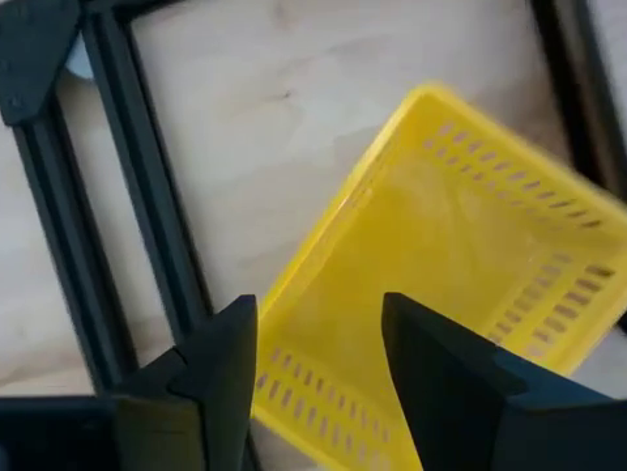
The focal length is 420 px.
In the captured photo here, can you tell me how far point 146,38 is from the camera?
0.226 metres

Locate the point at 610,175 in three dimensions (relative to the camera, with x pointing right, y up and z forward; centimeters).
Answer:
(12.9, 2.6, 19.4)

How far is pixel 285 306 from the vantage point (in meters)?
0.211

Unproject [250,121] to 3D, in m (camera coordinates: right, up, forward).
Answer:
(-0.035, 0.061, 0.227)

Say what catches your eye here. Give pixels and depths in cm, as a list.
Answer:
- black frame rail (73, 263): 22.3 cm

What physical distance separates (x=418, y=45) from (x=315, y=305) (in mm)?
143

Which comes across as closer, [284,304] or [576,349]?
[576,349]

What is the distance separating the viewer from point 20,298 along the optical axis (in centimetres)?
24.5

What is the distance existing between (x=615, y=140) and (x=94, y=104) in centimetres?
25.5

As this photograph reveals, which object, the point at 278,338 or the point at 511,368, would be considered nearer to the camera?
the point at 511,368

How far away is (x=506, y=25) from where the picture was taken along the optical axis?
8.37 inches

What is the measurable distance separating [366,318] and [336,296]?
2.0 centimetres

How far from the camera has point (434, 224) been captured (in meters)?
0.222

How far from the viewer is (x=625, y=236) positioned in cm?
17.1

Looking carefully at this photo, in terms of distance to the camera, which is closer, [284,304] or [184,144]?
[284,304]

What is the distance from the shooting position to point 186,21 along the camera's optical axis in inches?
8.80

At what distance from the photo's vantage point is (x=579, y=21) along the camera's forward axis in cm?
18.5

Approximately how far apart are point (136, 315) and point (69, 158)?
97 millimetres
